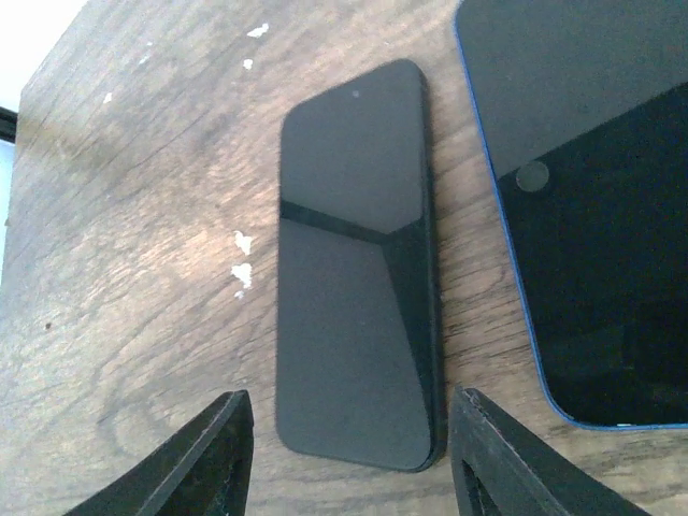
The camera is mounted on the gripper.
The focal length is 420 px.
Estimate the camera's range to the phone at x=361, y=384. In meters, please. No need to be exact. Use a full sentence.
In this image, the depth of the phone at x=361, y=384 is roughly 0.15m.

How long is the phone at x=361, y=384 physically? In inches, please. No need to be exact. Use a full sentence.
Physically, the phone at x=361, y=384 is about 6in in length.

